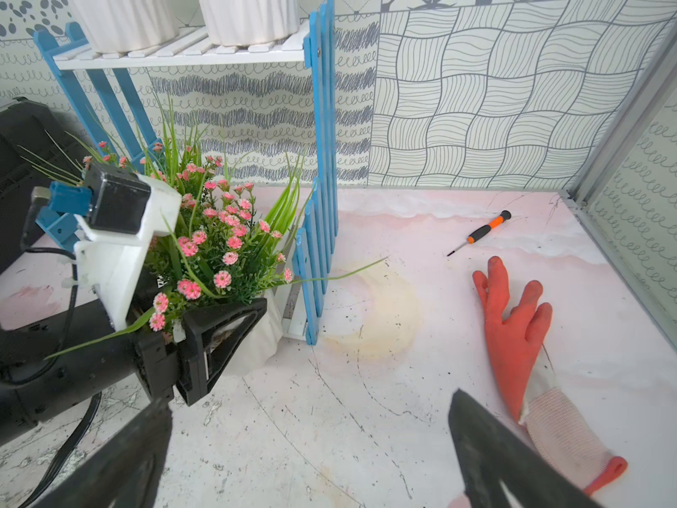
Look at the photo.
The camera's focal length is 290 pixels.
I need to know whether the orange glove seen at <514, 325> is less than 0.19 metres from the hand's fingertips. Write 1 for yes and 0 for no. 0
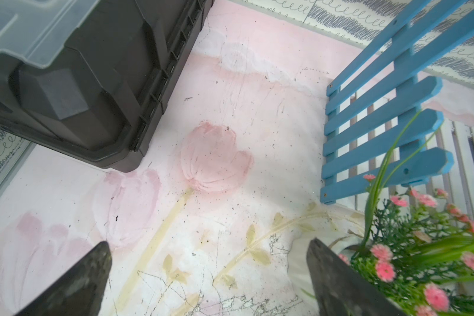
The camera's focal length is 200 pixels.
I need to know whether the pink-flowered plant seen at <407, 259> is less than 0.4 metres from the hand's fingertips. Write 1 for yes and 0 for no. 1
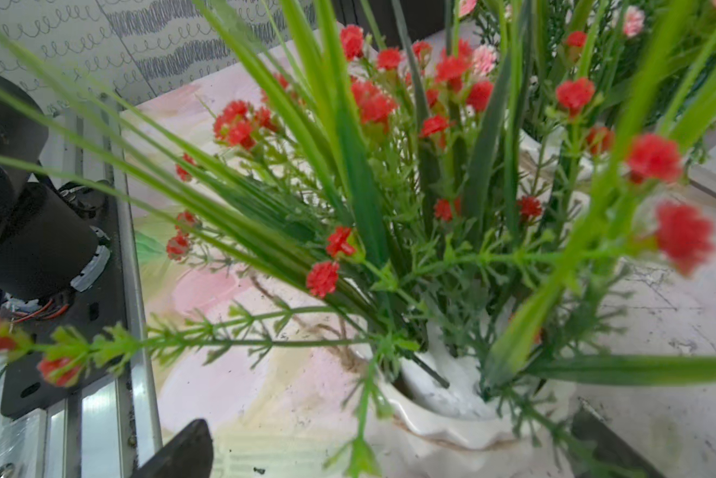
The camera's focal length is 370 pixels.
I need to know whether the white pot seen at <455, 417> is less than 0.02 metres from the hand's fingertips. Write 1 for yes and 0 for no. 0
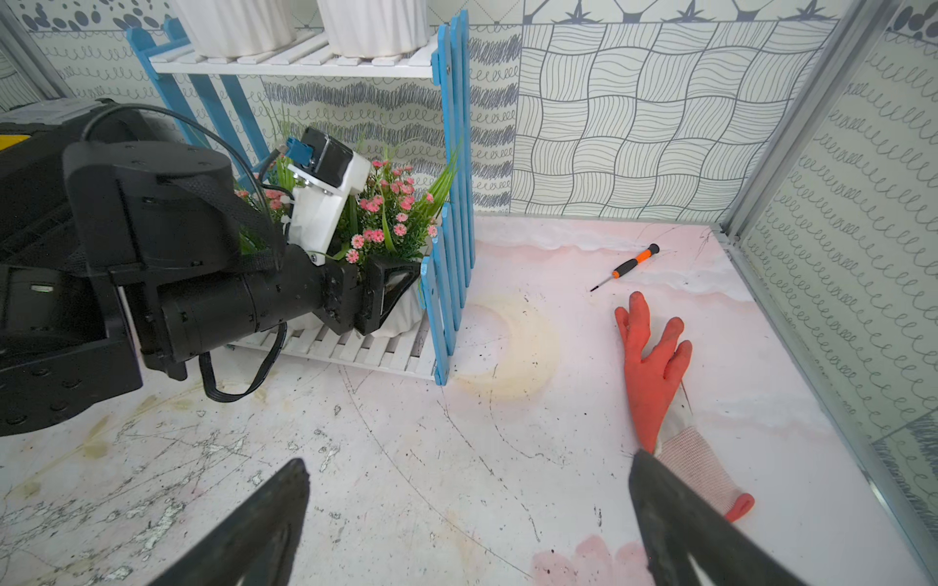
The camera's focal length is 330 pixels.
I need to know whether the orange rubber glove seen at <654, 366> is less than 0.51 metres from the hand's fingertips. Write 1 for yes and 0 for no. 1
